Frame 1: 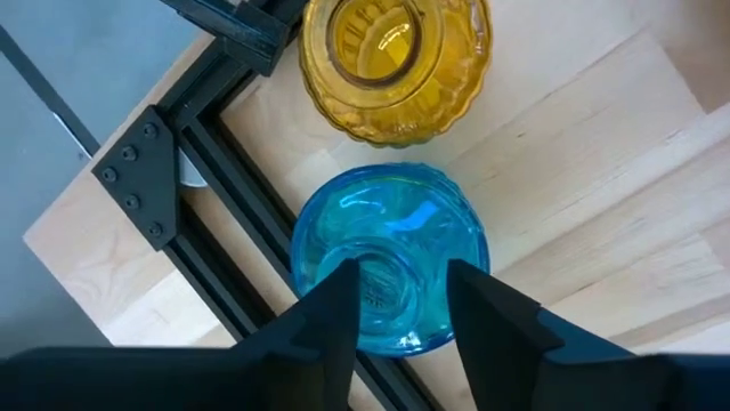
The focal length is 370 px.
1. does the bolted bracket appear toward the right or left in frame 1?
left
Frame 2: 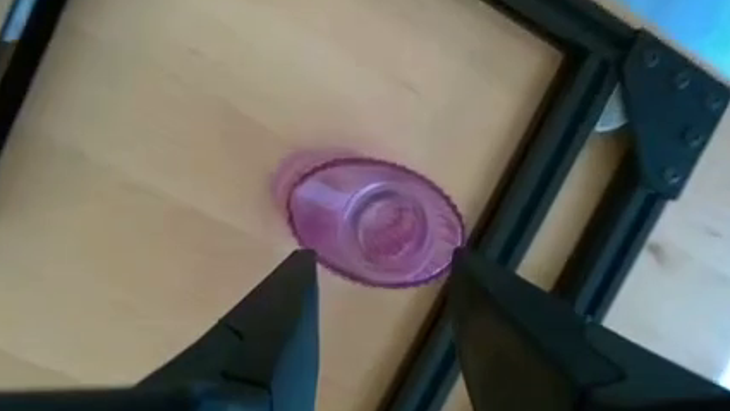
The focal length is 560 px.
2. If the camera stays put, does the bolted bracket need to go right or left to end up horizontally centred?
left
